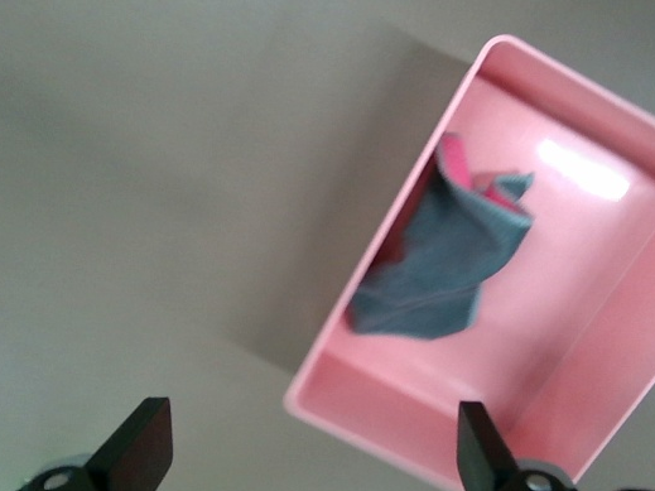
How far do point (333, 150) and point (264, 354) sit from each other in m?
0.214

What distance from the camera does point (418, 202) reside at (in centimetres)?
43.4

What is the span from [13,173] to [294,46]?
11.55 inches

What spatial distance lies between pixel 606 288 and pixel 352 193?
0.253 metres

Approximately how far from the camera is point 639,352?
14.80 inches

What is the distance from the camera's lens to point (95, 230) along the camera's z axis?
47.8 cm

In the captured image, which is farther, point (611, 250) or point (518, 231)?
point (611, 250)

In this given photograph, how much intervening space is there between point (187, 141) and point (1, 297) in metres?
0.257

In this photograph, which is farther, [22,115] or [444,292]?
[22,115]

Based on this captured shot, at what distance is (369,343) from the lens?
1.578ft

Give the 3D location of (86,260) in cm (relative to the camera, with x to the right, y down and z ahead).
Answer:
(-23.5, 1.5, 48.8)

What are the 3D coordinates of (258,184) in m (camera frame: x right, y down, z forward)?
(-0.063, -0.056, 0.450)

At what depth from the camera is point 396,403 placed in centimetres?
46.9

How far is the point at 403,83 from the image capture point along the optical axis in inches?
16.31

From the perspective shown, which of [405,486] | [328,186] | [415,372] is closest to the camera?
[328,186]

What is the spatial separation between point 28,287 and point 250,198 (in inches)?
9.78

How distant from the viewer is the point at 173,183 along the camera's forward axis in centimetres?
45.8

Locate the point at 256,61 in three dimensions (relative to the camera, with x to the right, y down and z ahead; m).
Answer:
(-0.061, -0.160, 0.422)

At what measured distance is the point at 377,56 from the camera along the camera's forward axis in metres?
0.410

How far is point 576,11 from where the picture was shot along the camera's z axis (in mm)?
385

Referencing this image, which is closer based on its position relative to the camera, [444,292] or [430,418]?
[444,292]

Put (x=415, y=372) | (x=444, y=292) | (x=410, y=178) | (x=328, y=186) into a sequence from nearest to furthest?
1. (x=410, y=178)
2. (x=444, y=292)
3. (x=328, y=186)
4. (x=415, y=372)

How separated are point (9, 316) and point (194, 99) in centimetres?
29.9
